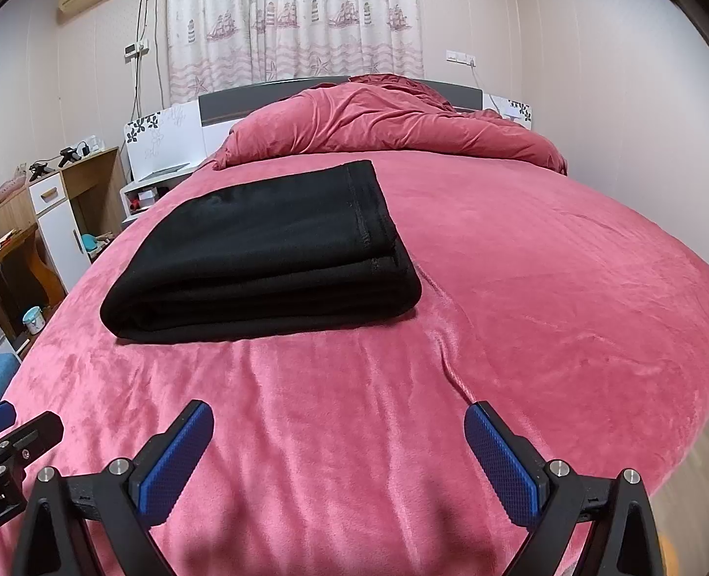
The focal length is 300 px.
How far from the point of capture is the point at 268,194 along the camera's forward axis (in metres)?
0.332

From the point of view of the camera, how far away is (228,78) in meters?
1.365

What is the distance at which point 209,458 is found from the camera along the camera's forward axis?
0.158 m

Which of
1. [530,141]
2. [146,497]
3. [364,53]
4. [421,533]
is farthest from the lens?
[364,53]

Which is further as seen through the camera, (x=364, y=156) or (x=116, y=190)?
(x=116, y=190)

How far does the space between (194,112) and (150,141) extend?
334 millimetres

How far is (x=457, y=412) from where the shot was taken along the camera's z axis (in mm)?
189

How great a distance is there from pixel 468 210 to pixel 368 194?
0.883ft

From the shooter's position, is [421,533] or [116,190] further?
[116,190]

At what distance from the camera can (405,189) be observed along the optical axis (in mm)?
585

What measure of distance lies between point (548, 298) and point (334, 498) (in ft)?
0.950

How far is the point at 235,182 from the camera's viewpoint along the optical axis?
71.9 cm

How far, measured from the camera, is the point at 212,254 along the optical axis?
0.230 m

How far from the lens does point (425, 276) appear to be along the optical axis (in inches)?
12.23

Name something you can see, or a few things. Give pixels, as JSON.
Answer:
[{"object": "wall switch plate", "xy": [458, 58]}]

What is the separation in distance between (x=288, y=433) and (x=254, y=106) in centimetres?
179.9

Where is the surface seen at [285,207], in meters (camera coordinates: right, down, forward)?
(-0.072, -0.086, 0.304)

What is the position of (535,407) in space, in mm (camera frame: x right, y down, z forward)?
(134, 83, 180)
